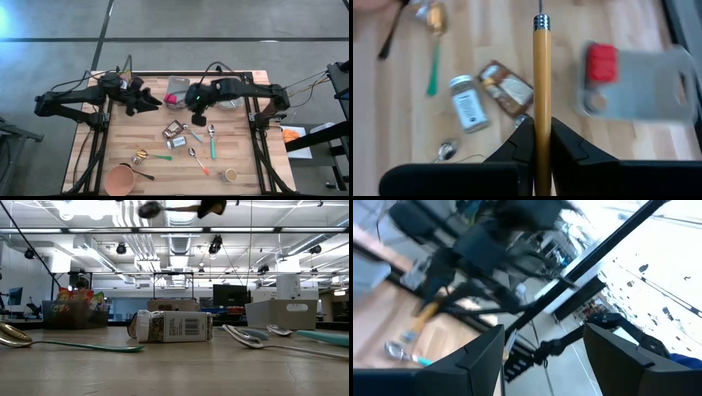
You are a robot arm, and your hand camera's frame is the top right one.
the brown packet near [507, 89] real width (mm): 71
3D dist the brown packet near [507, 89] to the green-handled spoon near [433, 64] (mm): 170
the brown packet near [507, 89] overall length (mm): 119
